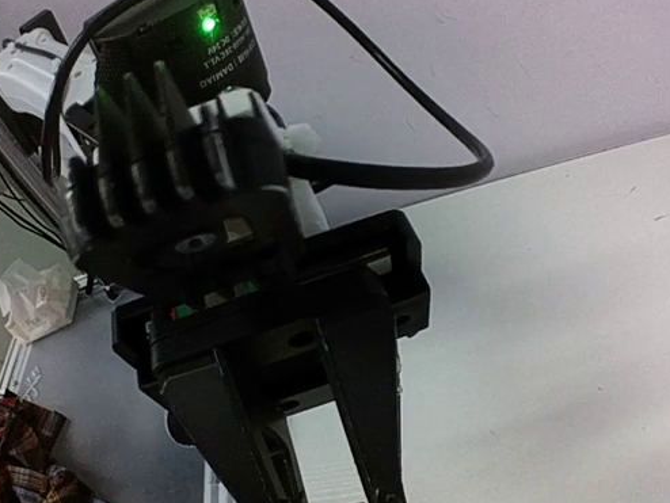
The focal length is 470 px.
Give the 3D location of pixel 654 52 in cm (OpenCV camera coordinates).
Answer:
(45.5, -29.3, 52.2)

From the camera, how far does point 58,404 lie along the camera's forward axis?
0.61 meters

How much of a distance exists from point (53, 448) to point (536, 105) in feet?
2.75

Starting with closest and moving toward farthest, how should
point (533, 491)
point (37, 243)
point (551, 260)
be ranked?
point (533, 491) → point (551, 260) → point (37, 243)

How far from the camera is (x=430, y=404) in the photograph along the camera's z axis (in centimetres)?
45.4

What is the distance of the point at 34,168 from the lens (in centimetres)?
57.6

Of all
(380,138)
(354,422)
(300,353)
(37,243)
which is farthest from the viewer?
(37,243)

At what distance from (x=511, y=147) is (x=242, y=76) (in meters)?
0.55

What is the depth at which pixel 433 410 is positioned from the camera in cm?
44.9

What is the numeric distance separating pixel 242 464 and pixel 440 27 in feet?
1.75

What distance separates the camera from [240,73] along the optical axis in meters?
0.16

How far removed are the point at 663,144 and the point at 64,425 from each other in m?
1.00

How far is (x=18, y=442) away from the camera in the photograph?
48.5cm

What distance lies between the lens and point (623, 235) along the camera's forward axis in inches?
19.97

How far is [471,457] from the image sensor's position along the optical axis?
1.317 ft

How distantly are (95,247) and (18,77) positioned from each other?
1.125 feet

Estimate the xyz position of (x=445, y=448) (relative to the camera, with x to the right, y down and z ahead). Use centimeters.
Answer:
(10.7, 19.0, 41.7)

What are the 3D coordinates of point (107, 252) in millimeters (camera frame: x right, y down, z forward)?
(-34, 0, 65)

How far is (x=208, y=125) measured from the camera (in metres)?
0.06

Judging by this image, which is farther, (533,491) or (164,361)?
(533,491)

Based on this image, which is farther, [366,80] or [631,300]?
[366,80]

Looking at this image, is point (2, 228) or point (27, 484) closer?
point (27, 484)

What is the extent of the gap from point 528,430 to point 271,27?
1.680 feet
